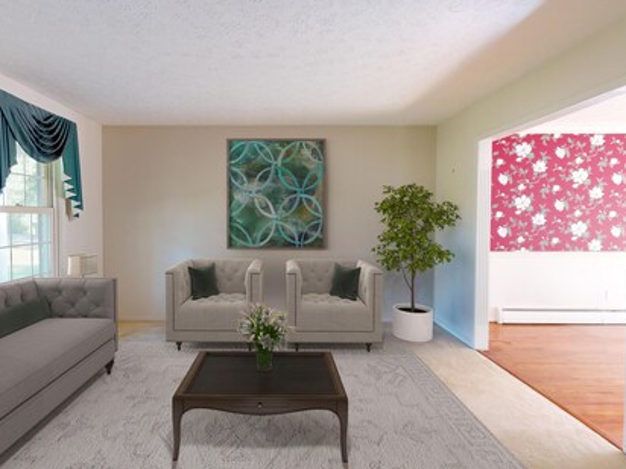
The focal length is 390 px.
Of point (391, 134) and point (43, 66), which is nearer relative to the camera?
point (43, 66)

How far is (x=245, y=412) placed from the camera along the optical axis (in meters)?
2.31

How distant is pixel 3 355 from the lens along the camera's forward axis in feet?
7.96

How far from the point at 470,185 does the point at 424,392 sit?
2403mm

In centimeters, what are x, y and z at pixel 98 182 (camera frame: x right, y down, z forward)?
(-293, -70, 507)

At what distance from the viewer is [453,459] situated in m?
2.49

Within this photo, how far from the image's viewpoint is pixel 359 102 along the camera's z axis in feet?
14.1

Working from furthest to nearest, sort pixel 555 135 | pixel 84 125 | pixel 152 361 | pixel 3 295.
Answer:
pixel 555 135, pixel 84 125, pixel 152 361, pixel 3 295

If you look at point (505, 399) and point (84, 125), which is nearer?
point (505, 399)

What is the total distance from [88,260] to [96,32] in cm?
243

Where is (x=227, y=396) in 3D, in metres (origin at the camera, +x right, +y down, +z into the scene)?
(-0.52, 0.97, 2.32)

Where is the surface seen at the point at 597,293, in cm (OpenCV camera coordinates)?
(377, 79, 564)

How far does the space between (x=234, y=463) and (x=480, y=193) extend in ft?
11.9

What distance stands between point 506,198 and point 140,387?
16.4 feet

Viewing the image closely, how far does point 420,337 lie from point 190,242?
10.4ft

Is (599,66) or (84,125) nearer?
(599,66)

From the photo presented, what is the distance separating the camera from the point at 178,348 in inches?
163

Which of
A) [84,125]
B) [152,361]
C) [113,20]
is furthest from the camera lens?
[84,125]

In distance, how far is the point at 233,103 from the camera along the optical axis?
4220 millimetres

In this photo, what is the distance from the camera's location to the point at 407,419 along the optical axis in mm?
2927

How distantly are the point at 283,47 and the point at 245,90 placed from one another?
1033 mm

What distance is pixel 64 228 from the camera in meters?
4.31

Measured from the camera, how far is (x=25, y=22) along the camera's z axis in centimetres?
236
